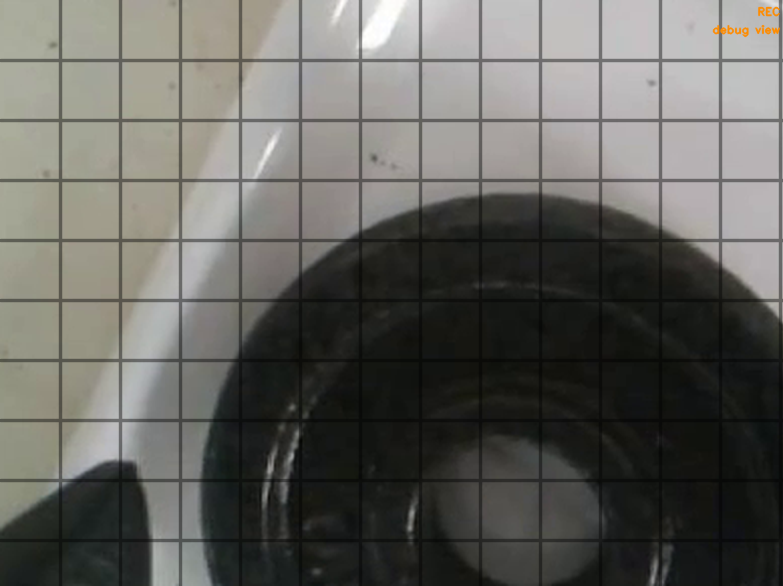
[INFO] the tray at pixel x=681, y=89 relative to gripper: Right 2.3 centimeters, up 4.8 centimeters, forward 3.1 centimeters
